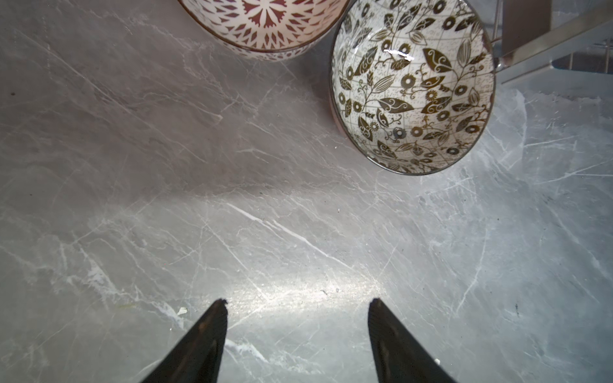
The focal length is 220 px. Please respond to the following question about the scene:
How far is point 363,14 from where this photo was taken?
0.466 ft

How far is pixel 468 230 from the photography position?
0.732ft

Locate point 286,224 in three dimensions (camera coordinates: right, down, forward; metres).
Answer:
(-0.018, 0.027, 0.189)

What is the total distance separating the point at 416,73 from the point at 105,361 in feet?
1.10

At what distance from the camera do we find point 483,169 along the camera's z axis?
0.22 metres

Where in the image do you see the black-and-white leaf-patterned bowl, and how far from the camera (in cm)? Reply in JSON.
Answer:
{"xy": [412, 88], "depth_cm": 18.8}

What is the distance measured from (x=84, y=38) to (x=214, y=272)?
0.19m

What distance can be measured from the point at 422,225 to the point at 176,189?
22.2cm

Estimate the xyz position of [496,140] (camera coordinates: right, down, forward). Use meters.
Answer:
(0.189, -0.047, 0.223)

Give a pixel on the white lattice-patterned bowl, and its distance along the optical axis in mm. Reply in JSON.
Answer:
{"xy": [264, 21], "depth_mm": 163}

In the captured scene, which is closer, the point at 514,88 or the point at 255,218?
the point at 255,218

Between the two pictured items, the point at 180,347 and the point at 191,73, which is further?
the point at 191,73

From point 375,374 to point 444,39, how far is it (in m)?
0.28

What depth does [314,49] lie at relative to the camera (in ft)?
0.60

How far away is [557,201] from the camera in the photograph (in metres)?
0.24

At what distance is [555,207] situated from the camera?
241 millimetres

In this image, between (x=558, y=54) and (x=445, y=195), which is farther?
(x=445, y=195)

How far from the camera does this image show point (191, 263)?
176mm

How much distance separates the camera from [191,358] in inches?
2.55
